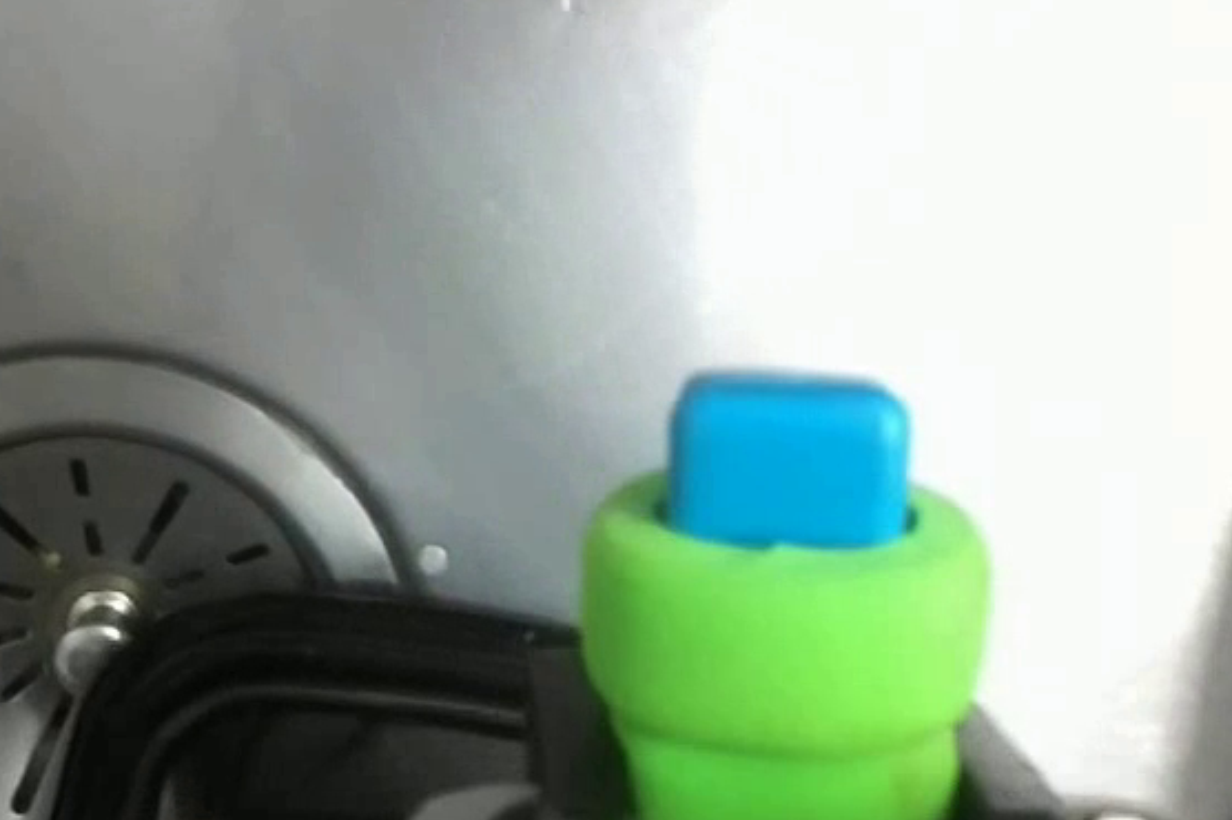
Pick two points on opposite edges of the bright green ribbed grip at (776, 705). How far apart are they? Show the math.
Physical size ≈ 3.1 cm
Edges: (601, 697), (964, 715)
Size in pixels = sqrt((964 - 601)^2 + (715 - 697)^2) = 363 px
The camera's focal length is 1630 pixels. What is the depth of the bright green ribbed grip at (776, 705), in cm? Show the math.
Distance = focal length * physical size / size in pixels = 1630 * 3.1 / 363 = 13.9 cm
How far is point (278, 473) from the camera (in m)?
0.267
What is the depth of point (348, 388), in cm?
26.2
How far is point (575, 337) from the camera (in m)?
0.261
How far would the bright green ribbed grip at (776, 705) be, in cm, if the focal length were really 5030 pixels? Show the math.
Distance = focal length * physical size / size in pixels = 5030 * 3.1 / 363 = 43.0 cm
